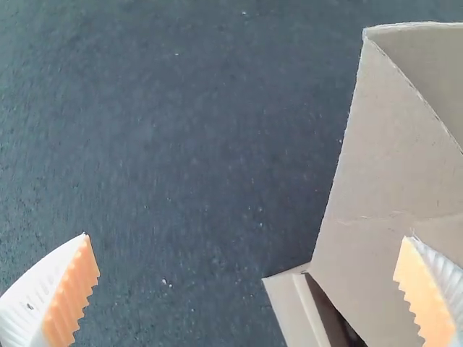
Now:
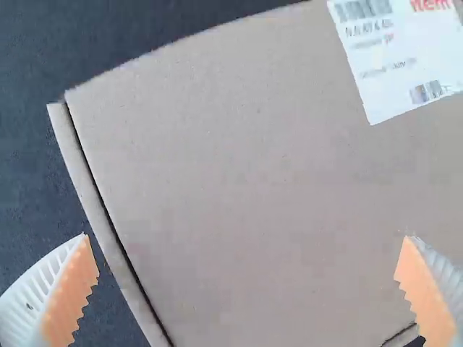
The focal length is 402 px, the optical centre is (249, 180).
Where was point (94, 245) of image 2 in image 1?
[254, 343]
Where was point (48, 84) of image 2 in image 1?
[217, 213]
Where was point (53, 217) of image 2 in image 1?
[221, 321]
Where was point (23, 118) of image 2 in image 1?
[193, 239]
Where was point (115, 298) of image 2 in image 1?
out of view
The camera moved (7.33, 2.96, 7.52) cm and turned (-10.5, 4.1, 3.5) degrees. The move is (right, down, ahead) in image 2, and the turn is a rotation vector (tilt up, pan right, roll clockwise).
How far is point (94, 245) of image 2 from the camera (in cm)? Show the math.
Match in image 1: (254, 343)
Lens distortion: too large to triangulate
Depth by eye ≈ 19.8 cm
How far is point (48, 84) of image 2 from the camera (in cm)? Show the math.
Match in image 1: (217, 213)
Lens distortion: too large to triangulate
Depth by eye ≈ 19.4 cm
